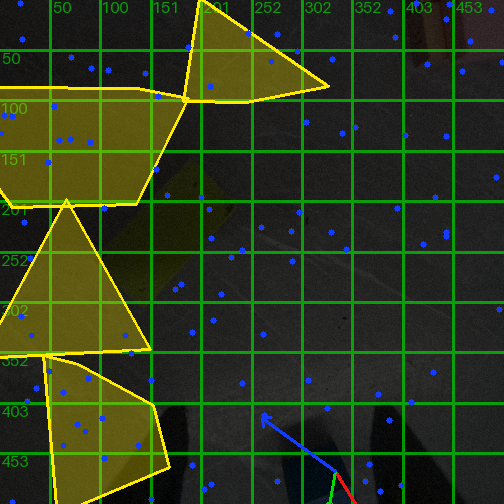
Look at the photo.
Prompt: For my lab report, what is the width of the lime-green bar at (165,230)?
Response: 3.0 cm

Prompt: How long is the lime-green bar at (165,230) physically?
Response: 6.0 cm

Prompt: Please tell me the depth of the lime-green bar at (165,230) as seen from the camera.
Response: 16.9 cm

